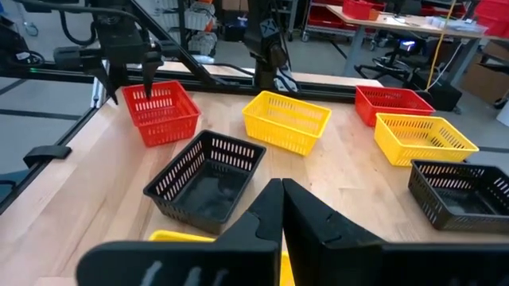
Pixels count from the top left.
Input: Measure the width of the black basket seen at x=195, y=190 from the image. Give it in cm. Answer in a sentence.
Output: I'd estimate 11.1 cm.
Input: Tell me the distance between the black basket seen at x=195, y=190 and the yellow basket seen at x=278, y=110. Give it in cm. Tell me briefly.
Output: Somewhere around 26.5 cm.
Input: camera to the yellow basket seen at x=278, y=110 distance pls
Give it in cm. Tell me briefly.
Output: Estimated at 55.8 cm.
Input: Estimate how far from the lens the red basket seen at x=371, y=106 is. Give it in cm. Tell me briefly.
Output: Roughly 55.0 cm from the viewpoint.
